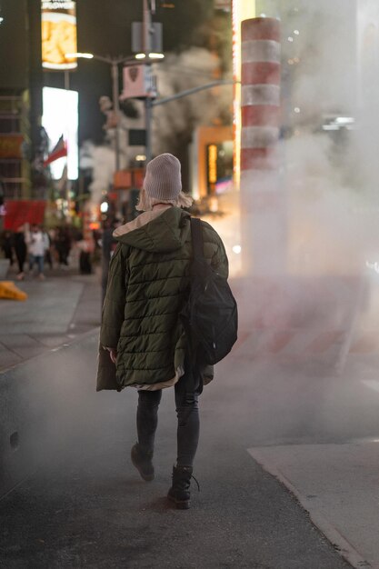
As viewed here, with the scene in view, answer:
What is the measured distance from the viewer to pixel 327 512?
13.3 ft

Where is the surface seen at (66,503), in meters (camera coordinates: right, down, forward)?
(-0.55, 0.98, 4.33)

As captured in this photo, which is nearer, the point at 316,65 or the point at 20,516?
the point at 20,516

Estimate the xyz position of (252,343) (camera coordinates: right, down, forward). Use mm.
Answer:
(574, 537, 8852)

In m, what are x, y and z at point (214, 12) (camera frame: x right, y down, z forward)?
(0.75, -8.28, 29.42)

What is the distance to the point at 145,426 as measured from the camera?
453cm

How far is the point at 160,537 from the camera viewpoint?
12.4ft

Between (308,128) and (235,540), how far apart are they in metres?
8.09

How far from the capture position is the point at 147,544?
370cm

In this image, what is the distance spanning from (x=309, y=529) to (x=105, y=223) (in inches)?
493

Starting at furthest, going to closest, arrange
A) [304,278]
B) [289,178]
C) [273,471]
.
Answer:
1. [289,178]
2. [304,278]
3. [273,471]

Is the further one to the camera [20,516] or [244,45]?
[244,45]

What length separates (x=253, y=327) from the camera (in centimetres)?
893

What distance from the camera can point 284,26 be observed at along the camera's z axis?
458 inches

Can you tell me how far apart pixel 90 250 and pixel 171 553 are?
1070 inches

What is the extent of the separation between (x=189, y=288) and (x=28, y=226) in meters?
28.9

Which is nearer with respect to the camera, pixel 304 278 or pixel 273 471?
pixel 273 471

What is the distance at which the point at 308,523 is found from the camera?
3918 millimetres

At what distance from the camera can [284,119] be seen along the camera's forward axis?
12.4 m

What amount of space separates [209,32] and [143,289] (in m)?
31.2

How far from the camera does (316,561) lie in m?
3.45

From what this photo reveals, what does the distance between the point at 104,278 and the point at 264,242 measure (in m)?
3.65

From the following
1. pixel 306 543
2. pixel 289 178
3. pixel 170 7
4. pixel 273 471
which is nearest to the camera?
pixel 306 543
